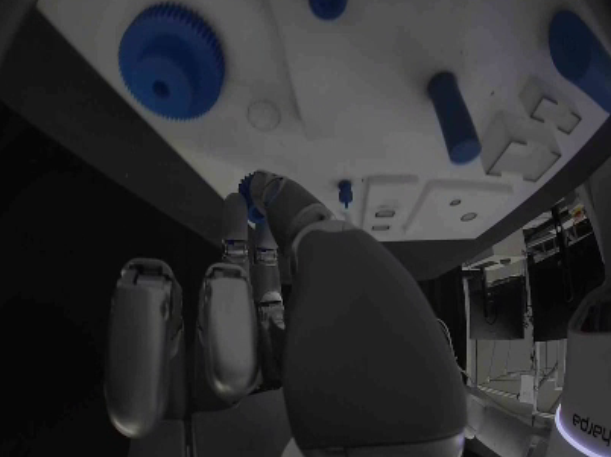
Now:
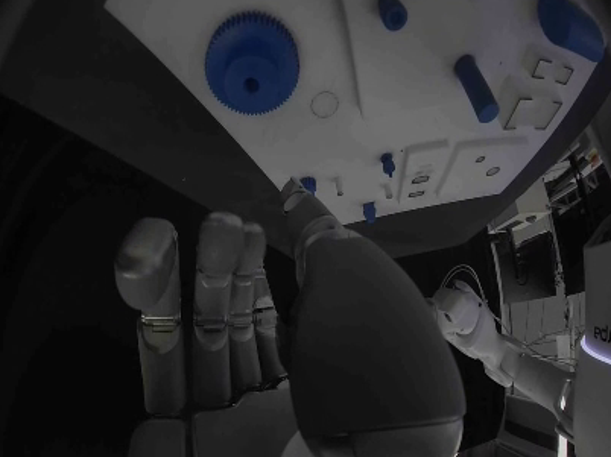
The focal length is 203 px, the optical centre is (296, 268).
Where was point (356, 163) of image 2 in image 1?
[308, 185]
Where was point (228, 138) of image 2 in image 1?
[164, 142]
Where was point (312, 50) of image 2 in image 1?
[241, 49]
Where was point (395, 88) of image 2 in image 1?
[347, 104]
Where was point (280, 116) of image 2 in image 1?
[213, 123]
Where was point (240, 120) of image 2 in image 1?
[172, 124]
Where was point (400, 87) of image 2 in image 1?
[353, 103]
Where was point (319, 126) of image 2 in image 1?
[260, 140]
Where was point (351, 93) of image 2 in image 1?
[294, 104]
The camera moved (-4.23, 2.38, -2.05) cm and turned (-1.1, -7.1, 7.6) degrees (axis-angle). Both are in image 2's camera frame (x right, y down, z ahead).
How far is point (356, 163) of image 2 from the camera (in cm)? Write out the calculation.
Same point in image 1: (308, 185)
Lens distortion: too large to triangulate
Estimated depth: about 21.8 cm
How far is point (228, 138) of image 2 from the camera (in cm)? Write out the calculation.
Same point in image 1: (164, 142)
Lens distortion: too large to triangulate
Estimated depth: about 17.3 cm
